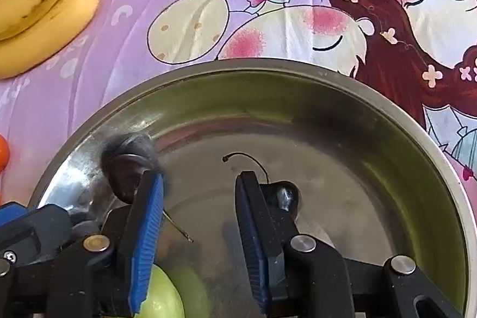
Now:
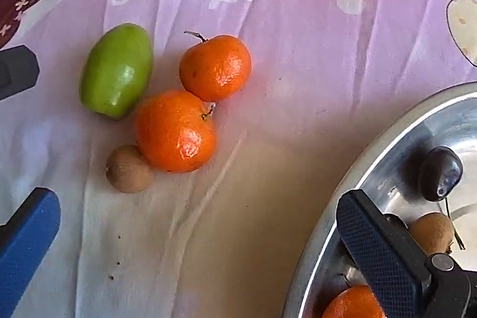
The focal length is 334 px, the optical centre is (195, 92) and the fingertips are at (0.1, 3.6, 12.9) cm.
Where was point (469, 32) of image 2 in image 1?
[171, 34]
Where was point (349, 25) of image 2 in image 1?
[65, 87]
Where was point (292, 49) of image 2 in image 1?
[32, 123]
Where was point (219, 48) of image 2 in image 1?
out of view
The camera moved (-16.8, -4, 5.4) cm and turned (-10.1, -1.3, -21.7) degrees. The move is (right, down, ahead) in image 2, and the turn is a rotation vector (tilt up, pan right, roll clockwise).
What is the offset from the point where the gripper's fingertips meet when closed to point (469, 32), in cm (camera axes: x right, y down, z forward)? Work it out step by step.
Match in image 1: (171, 34)
Lens distortion: too large to triangulate
Estimated depth ≈ 16.3 cm
Right of the camera ≈ 18.1 cm
Down from the camera ≈ -3.9 cm
From the fingertips = (right, down, depth) - fingertips = (18.1, -3.9, 16.3) - (0.1, 3.6, 12.9) = (18.0, -7.5, 3.4) cm
Between the fingers? no
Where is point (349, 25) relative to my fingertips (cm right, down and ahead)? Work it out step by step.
Match in image 1: (65, 87)
Lens distortion: too large to triangulate
Estimated depth ≈ 18.1 cm
Right of the camera ≈ 9.2 cm
Down from the camera ≈ -4.0 cm
From the fingertips = (right, down, depth) - fingertips = (9.2, -4.0, 18.1) - (0.1, 3.6, 12.9) = (9.1, -7.6, 5.2) cm
Between the fingers? no
